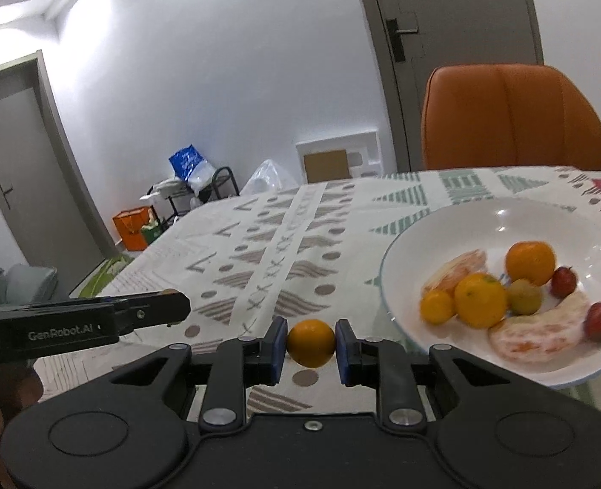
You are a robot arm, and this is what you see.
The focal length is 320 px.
<question>Let me check the distance from point (x=386, y=24) to point (x=222, y=74). In m, please.</question>
<answer>Approx. 0.96 meters</answer>
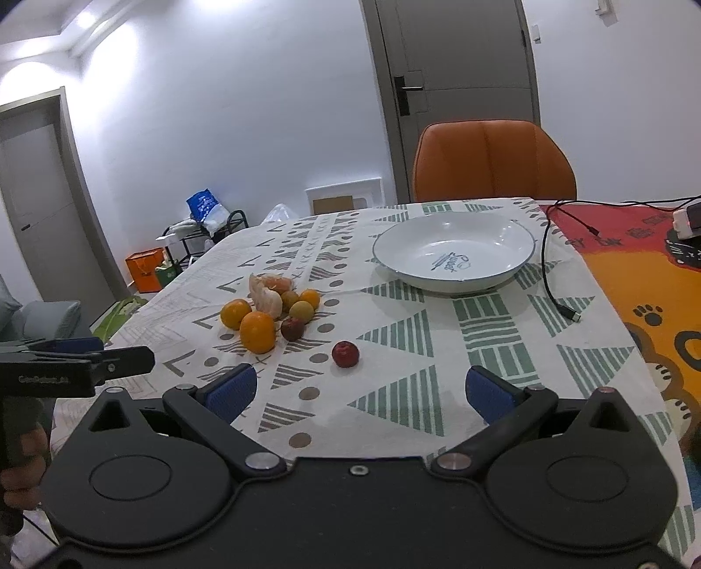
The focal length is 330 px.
<question>Let me check the distance from point (x=426, y=272) to point (x=196, y=416). In m, please.</question>
<answer>Approx. 0.37 meters</answer>
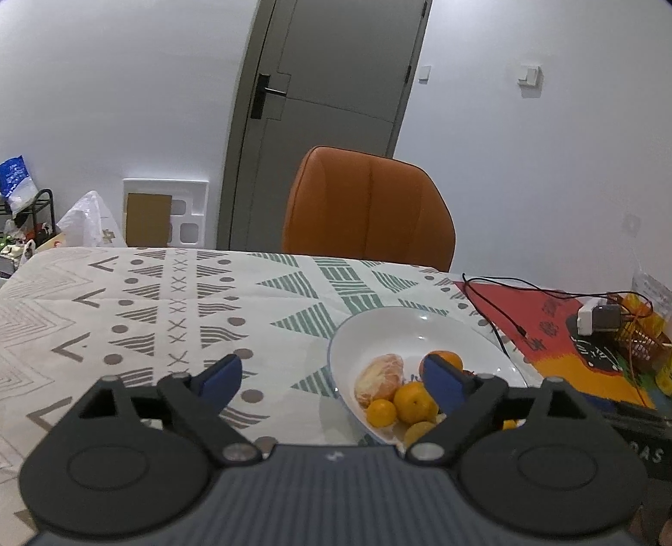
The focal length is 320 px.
<question>Let me check the distance from point (x=593, y=172) to point (x=264, y=170). In m, please.</question>
<answer>Approx. 1.44 meters</answer>
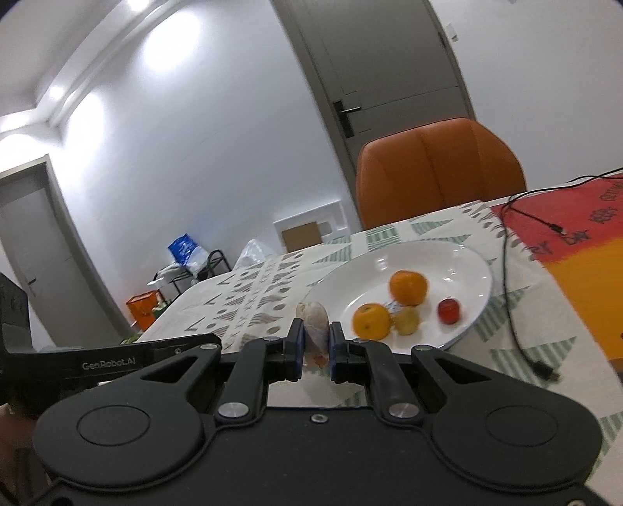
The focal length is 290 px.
<question>Let me check the distance from point (x=337, y=243) to point (x=231, y=330). In m, please.</question>
<answer>Approx. 0.27 meters</answer>
